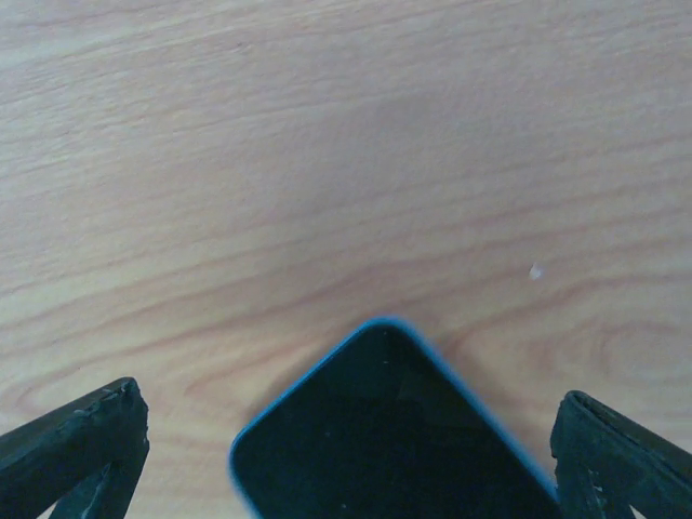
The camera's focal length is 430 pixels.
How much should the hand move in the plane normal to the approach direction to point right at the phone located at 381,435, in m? right: 0.008; down: 0.027
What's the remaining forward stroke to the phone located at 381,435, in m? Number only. 0.013
